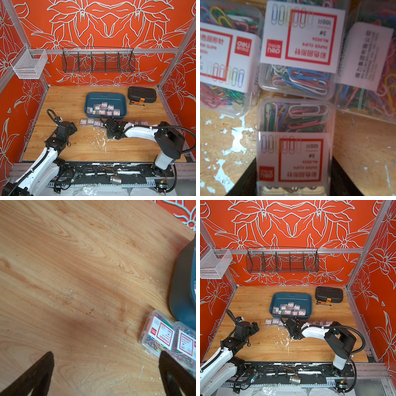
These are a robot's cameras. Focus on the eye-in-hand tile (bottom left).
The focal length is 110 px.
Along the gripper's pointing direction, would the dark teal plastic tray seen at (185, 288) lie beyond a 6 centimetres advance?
Yep
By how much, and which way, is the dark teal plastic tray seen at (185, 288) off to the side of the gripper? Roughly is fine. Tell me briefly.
Just about 14 centimetres right.
